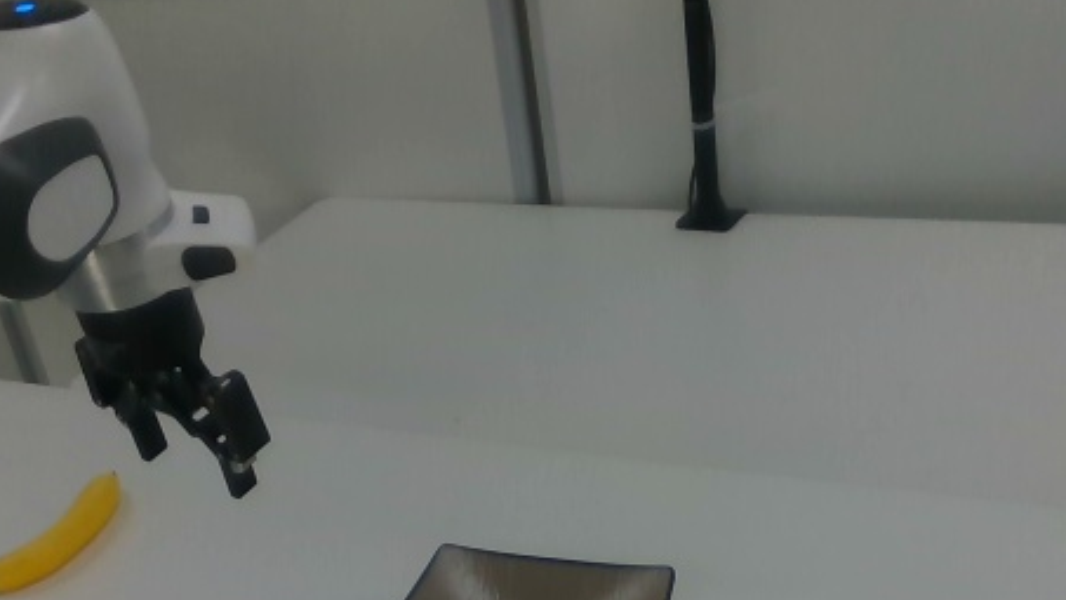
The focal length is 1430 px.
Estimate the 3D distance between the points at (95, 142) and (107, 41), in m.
0.07
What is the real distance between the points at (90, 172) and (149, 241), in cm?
8.2
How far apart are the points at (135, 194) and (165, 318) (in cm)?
8.8
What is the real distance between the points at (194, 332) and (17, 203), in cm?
19.8
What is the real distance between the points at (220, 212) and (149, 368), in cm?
11.1
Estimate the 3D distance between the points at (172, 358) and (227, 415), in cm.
5.0
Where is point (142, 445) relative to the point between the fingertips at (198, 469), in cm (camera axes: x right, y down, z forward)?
-4.3, -1.7, 0.6
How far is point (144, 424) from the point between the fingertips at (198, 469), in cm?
5.1
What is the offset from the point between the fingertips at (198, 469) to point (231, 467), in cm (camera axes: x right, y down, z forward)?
3.3, 0.0, -4.7
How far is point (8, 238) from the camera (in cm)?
76.1
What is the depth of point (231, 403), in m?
0.94
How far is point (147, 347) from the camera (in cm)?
92.1
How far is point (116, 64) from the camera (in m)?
0.83
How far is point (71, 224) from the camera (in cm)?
79.2
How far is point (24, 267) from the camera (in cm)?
77.5
